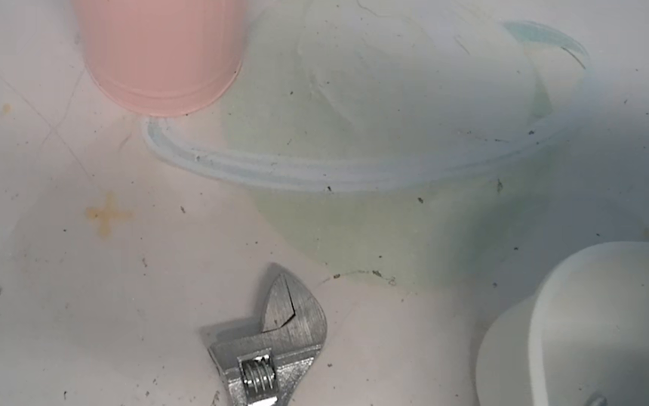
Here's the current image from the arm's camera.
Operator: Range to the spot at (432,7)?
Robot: 35 cm
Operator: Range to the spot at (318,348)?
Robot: 24 cm
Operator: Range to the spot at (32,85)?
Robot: 26 cm
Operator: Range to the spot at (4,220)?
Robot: 24 cm
